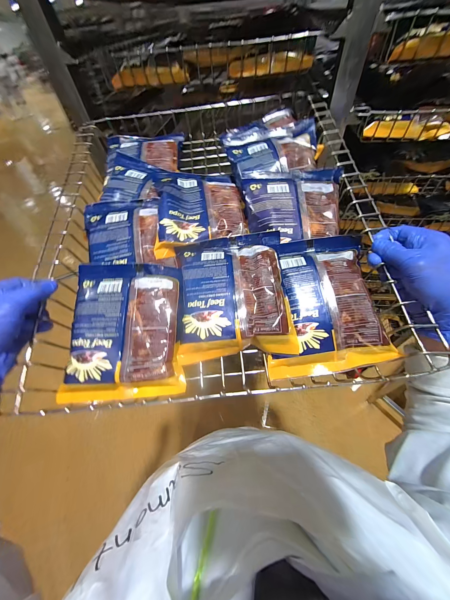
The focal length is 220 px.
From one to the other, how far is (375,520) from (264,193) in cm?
35.4

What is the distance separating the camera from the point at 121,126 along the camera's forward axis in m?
0.434

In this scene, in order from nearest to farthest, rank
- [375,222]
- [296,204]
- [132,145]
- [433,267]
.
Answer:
[433,267] → [296,204] → [132,145] → [375,222]

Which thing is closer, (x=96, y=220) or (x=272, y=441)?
(x=272, y=441)

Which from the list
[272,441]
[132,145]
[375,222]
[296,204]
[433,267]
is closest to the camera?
[433,267]

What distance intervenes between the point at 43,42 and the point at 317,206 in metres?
0.531

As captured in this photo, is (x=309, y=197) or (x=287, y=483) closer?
(x=287, y=483)

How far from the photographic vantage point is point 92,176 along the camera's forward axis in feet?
1.239

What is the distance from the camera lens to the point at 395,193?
1.673 feet

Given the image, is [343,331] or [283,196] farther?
[283,196]

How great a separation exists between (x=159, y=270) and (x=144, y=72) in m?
0.401

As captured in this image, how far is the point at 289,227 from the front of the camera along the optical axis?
0.991 feet

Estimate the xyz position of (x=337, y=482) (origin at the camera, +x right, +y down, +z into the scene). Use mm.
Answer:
(95, 154, 186)

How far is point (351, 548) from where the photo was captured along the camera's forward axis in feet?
0.420

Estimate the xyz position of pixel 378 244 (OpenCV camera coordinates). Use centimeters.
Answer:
(18.3, -6.6, 26.2)

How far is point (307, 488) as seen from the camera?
0.175 m

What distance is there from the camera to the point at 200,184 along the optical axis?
1.157 feet

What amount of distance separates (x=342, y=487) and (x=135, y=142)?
0.578 metres

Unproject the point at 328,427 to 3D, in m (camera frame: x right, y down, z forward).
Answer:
(0.578, 0.710, 1.224)

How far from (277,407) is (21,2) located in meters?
1.603

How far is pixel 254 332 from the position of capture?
248 mm

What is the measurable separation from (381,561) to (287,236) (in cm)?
29.3

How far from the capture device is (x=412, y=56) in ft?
1.125
